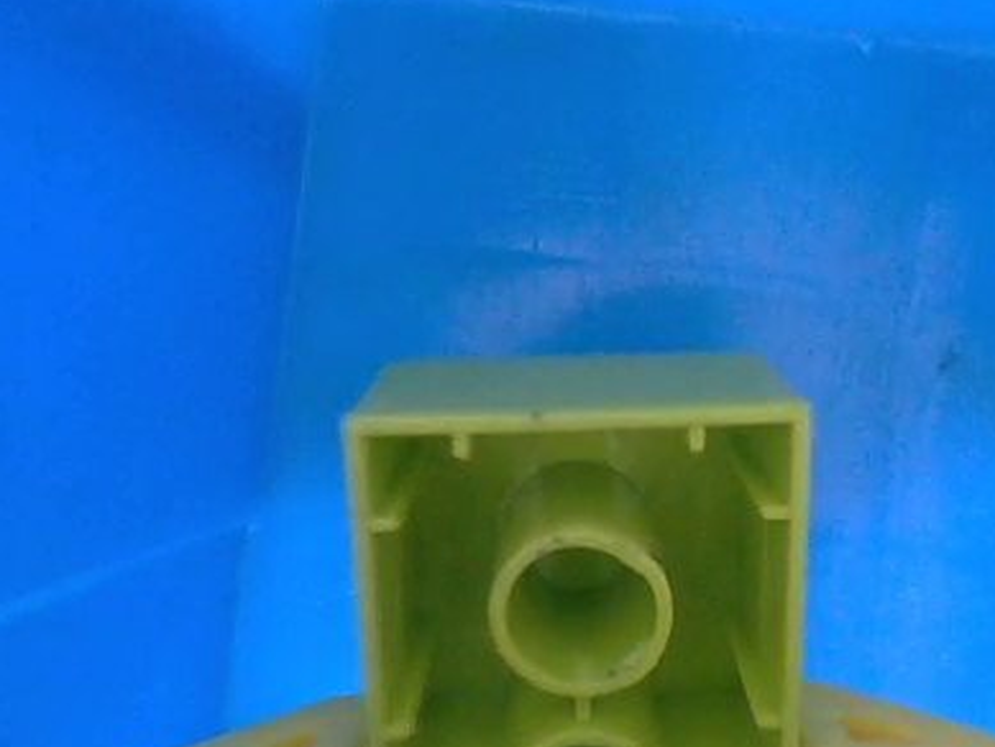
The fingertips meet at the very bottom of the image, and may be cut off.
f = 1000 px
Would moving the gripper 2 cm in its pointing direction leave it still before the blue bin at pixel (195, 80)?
Yes.
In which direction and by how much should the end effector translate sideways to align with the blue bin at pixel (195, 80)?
Left: 3.9 cm.
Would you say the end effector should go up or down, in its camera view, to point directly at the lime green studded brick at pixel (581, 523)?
Up.
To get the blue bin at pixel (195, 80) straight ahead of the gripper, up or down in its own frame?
Up.
